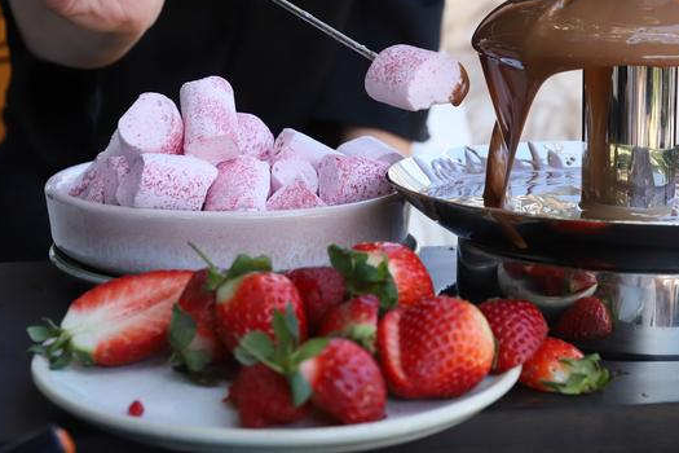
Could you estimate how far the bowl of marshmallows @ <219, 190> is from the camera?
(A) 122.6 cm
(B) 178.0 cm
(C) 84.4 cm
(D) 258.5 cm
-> C
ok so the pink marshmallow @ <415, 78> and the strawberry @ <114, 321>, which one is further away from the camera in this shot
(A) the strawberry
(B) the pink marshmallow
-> B
